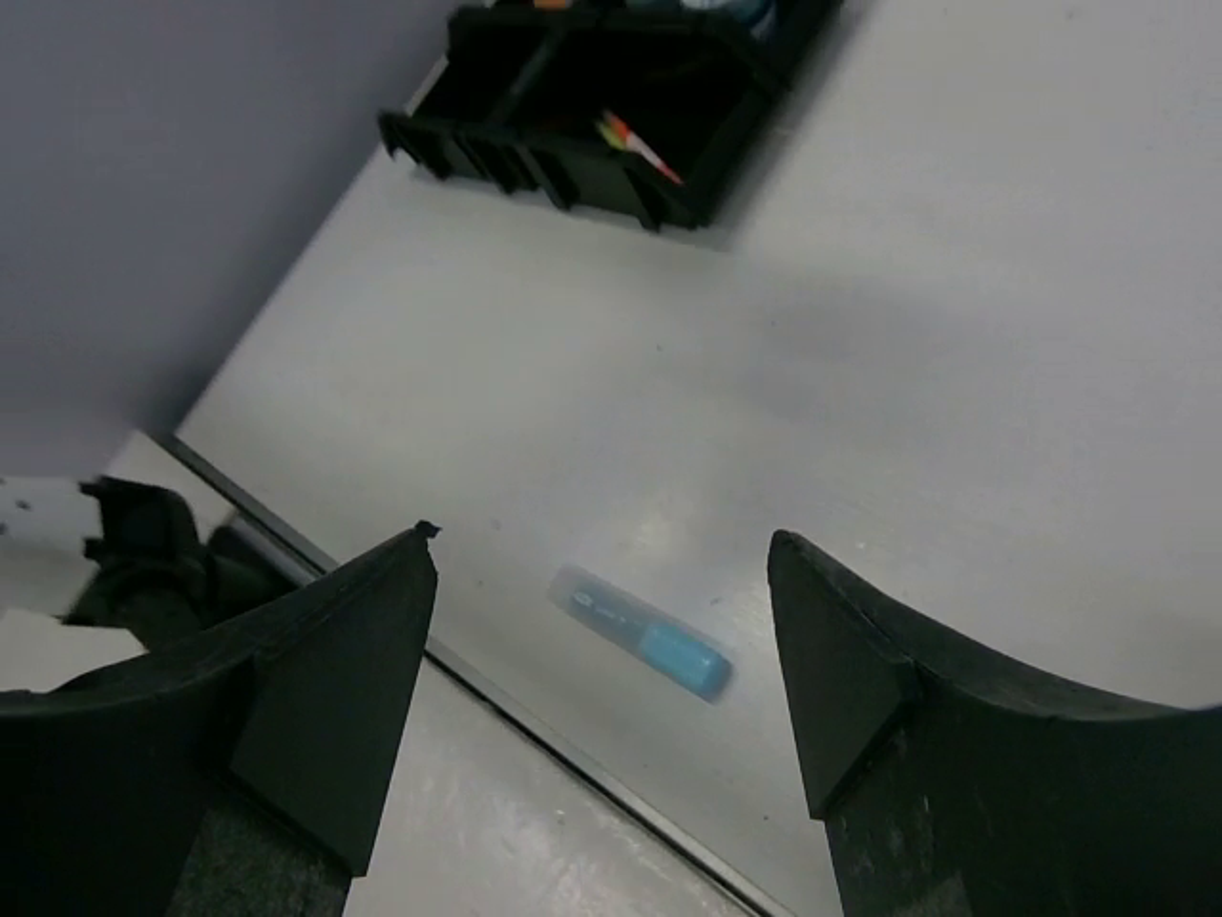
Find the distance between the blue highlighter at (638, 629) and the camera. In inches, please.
I'd estimate 16.3 in.
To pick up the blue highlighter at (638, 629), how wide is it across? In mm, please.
Roughly 26 mm.
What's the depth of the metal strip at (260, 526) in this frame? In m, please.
The camera is 0.595 m from the metal strip at (260, 526).
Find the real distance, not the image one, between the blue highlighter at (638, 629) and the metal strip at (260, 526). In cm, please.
35.2 cm or so.
